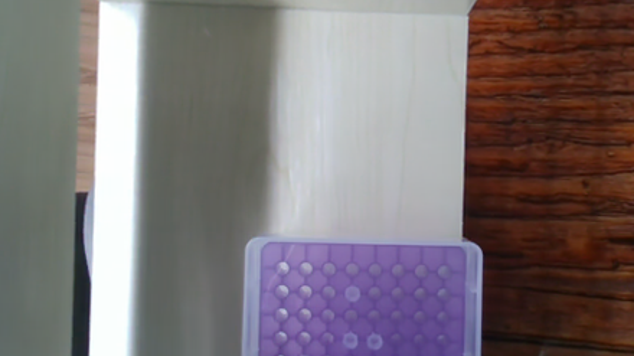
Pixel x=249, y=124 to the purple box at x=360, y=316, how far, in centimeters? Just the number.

10.9

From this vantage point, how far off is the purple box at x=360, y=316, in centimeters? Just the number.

23.7

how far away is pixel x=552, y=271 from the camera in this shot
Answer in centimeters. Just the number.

54.7

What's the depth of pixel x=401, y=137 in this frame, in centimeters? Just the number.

29.7

